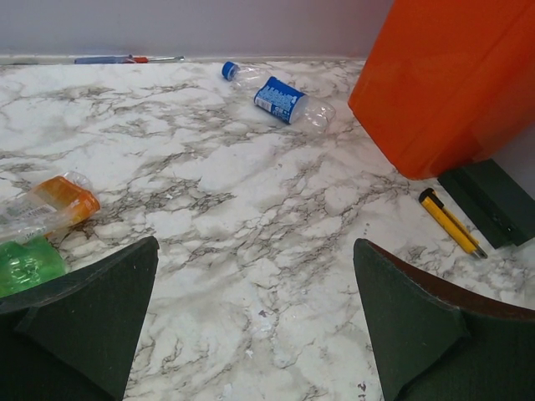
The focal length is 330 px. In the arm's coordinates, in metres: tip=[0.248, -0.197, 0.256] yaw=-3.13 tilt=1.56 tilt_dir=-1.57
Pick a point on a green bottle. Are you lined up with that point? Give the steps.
Green bottle: pixel (32, 263)
Going straight down, the gripper lands at: (198, 368)
Error right in the picture: about -0.163 m
Error up in the picture: about 0.065 m
Picture right, in the arm's axes = (cos(yaw), sin(yaw)) = (cos(-3.13), sin(-3.13)) = (-1.000, -0.012)
Picture up, in the arm's axes = (-sin(yaw), cos(yaw)) = (0.012, -1.000)
Move = error right * picture right + error up * picture up = -0.163 * (-1.000, -0.012) + 0.065 * (0.012, -1.000) = (0.164, -0.063) m
Target = tip + move = (0.248, -0.197) + (0.164, -0.063) = (0.412, -0.260) m
Distance to move = sqrt(0.164^2 + (-0.063)^2) = 0.176 m
Lined up (within 0.02 m)? 0.176 >= 0.02, so no
